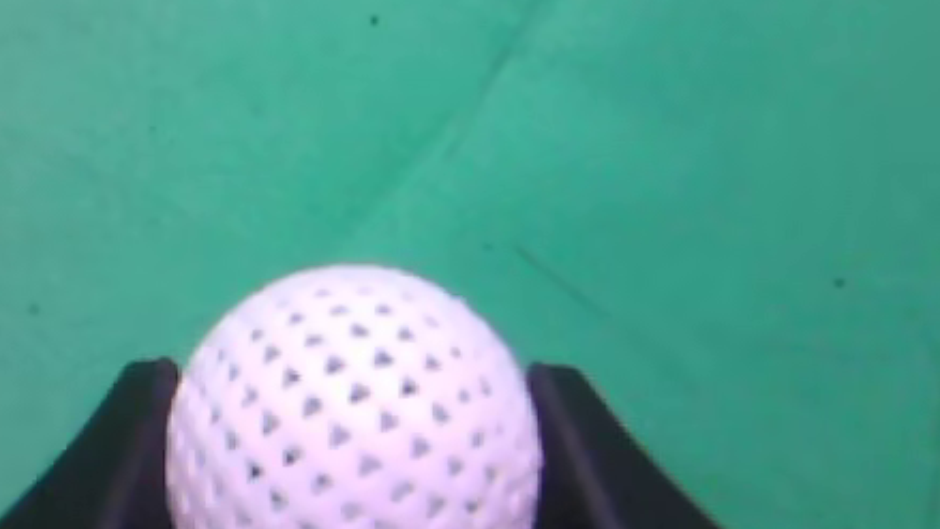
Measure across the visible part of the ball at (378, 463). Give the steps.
Actual size ≈ 3.5 cm
Edge pixels: (165, 463), (540, 463)
Size in pixels = 540 - 165 = 375 px
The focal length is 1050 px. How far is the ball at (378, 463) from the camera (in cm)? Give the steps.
Distance from the camera = focal length * actual size / size in pixels = 1050 * 3.5 / 375 = 9.8 cm
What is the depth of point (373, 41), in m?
0.150
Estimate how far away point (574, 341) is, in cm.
14.9
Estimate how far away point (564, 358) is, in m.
0.149
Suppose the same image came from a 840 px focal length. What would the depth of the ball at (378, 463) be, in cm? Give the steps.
Distance from the camera = focal length * actual size / size in pixels = 840 * 3.5 / 375 = 7.8 cm
